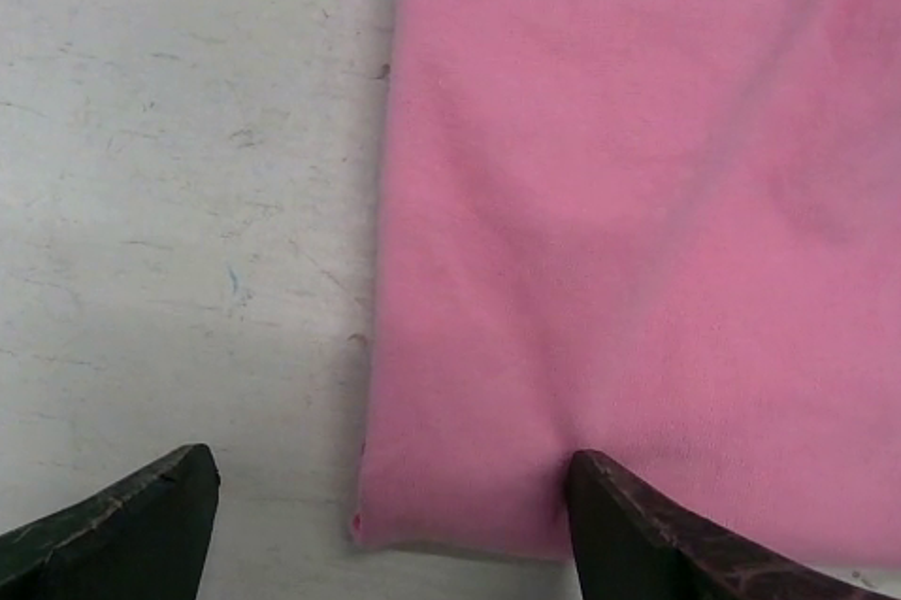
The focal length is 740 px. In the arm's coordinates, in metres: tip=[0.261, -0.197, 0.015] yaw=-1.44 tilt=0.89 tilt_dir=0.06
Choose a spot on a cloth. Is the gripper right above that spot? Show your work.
Cloth: pixel (707, 229)
Going straight down, the gripper lands at: (388, 465)
Offset right in the picture ≈ 0.065 m
Offset up in the picture ≈ 0.048 m
Picture right, in the arm's axes = (cos(yaw), sin(yaw)) = (cos(-1.44), sin(-1.44)) = (0.130, -0.991)
Picture up, in the arm's axes = (-sin(yaw), cos(yaw)) = (0.991, 0.130)
Move = offset right · picture right + offset up · picture up = 0.065 · (0.130, -0.991) + 0.048 · (0.991, 0.130) = (0.056, -0.058) m
Goal = tip + move = (0.261, -0.197) + (0.056, -0.058) = (0.317, -0.255) m
Length of the move = √(0.056² + (-0.058)²) = 0.081 m
Lined up (within 0.02 m)? 0.081 ≥ 0.02, so no
